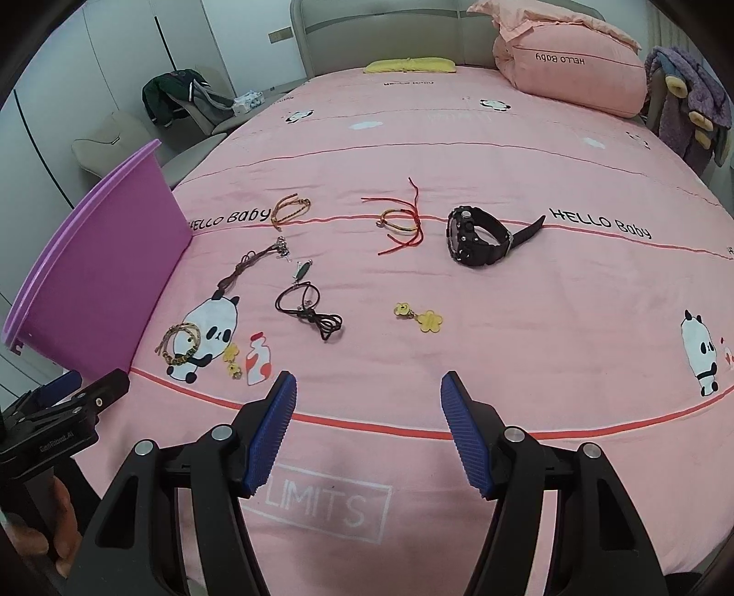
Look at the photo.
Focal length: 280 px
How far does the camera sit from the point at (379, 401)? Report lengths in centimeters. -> ~20.5 cm
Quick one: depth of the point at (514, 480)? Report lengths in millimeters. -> ~55 mm
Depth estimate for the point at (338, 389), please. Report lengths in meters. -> ~0.215 m
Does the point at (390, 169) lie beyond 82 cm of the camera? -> no
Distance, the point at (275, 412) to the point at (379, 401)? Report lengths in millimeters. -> ~126 mm
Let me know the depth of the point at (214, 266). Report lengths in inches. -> ~13.3 in
